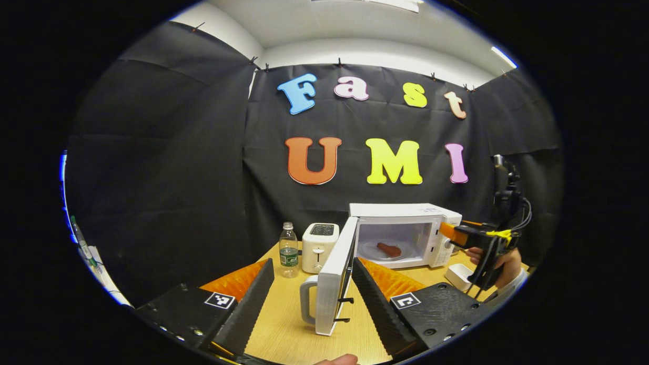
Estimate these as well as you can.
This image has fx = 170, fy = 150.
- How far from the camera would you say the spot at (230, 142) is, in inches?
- 30.4 inches
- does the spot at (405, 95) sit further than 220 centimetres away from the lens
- no
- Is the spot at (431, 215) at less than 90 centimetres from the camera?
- yes
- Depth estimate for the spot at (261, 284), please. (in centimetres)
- 9.9 centimetres
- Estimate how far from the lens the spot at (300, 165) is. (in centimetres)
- 90.0 centimetres
